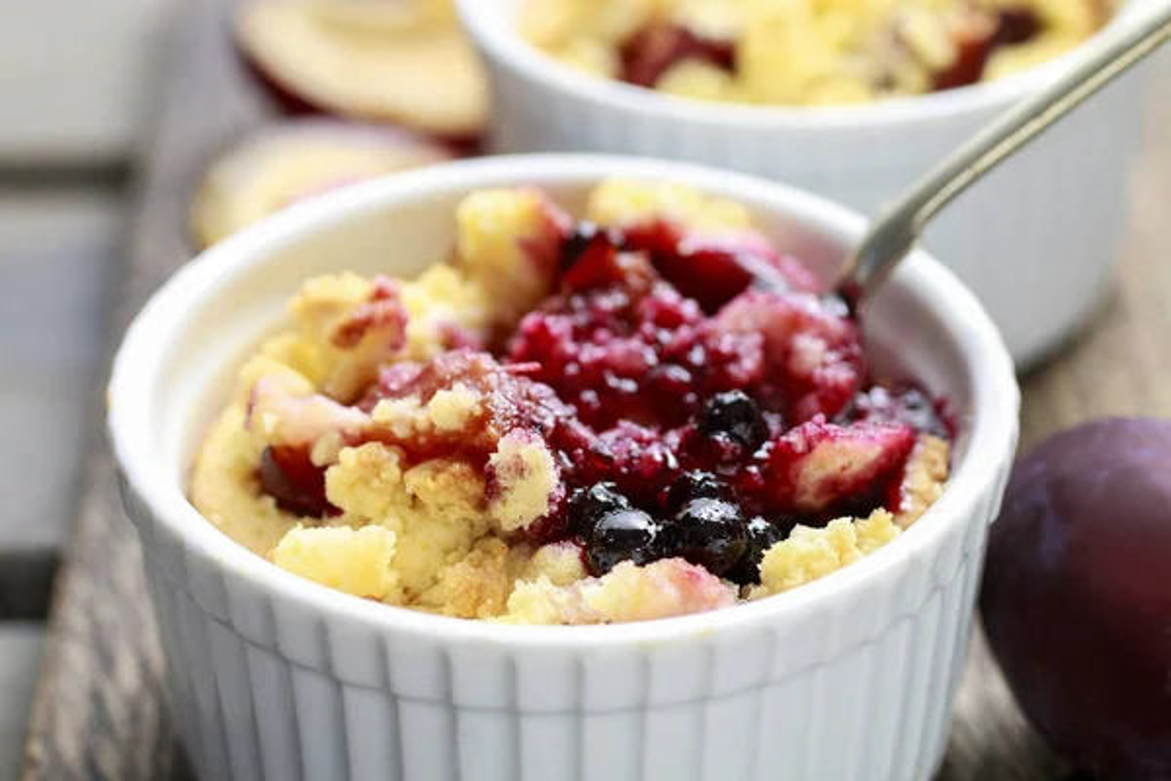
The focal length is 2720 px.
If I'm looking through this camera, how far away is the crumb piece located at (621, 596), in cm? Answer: Around 23.9 cm.
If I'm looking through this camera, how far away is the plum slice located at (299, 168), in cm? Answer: Around 38.5 cm.
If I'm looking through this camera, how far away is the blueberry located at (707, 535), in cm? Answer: Around 24.4 cm.
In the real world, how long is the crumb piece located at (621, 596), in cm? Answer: It's about 2.0 cm long.
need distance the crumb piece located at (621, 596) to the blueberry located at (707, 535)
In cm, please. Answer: approx 1.0 cm
